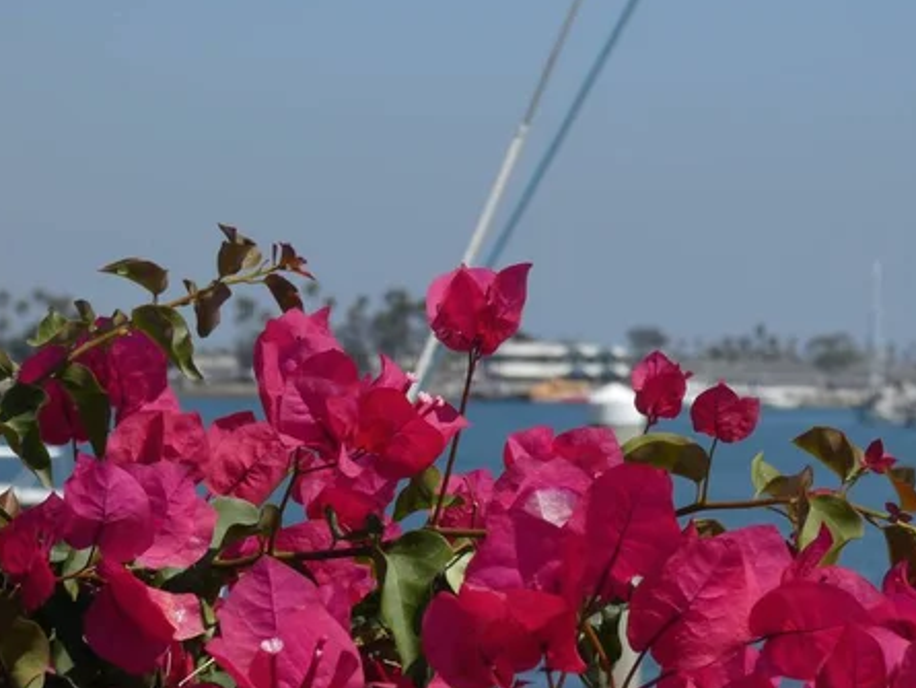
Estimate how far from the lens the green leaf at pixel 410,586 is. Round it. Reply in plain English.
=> Its depth is about 33in.
